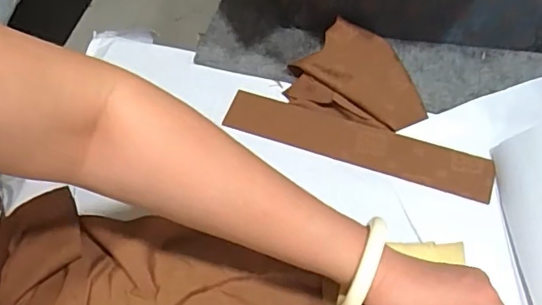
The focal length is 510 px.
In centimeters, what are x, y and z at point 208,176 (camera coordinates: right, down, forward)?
(-4.3, 1.6, 34.8)

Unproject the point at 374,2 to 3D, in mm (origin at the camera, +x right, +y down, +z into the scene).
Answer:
(136, -196, 663)

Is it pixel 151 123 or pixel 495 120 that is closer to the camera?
pixel 151 123

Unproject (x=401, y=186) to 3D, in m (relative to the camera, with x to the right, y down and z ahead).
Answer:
(0.155, 0.040, 0.598)

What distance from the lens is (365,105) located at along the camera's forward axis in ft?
2.08

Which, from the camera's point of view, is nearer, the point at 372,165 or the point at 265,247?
the point at 265,247

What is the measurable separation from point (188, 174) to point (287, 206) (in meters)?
0.07

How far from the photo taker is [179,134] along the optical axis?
1.123 ft

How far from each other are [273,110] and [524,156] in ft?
0.98

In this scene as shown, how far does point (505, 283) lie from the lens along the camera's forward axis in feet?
1.81

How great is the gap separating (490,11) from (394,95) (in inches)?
6.29

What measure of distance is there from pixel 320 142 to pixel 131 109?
1.086ft

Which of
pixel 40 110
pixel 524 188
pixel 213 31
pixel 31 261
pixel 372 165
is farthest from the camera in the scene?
pixel 213 31

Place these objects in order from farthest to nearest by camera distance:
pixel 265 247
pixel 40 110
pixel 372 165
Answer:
1. pixel 372 165
2. pixel 265 247
3. pixel 40 110

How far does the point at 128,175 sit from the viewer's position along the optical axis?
334 millimetres

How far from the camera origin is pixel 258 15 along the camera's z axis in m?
0.73

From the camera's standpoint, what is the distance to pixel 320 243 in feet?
1.19

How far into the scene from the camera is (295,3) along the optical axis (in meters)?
0.69

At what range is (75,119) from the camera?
0.997 ft

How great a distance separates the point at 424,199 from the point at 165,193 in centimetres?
35.4

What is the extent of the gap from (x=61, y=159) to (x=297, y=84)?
0.39 m

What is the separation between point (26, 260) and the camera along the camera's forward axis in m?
0.44

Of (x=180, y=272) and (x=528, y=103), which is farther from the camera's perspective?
(x=528, y=103)
